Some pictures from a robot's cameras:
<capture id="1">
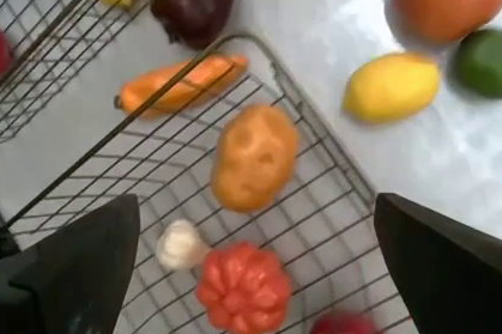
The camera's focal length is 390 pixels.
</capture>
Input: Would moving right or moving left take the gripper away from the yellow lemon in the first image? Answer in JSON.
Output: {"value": "left"}
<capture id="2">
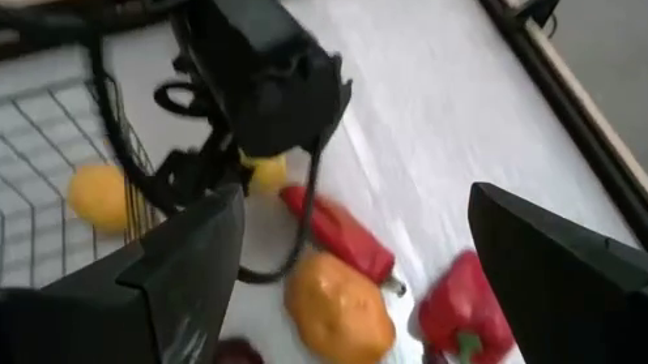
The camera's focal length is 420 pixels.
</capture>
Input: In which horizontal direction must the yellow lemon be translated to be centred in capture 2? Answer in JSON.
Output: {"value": "right"}
